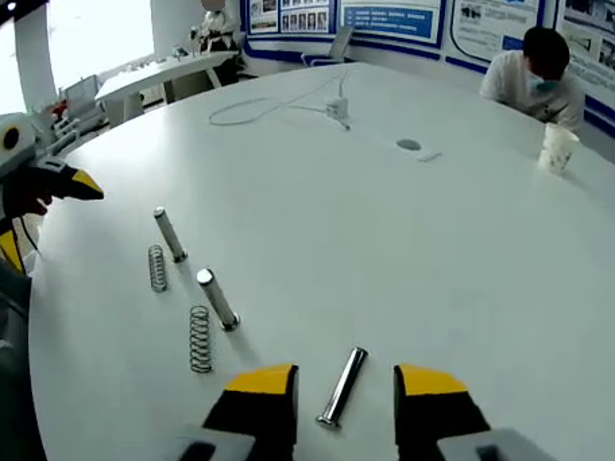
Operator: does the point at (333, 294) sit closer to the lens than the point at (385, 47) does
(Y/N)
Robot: Y.
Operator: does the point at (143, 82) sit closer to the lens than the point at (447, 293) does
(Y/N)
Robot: N.
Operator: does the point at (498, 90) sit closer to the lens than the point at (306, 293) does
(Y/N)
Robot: N.
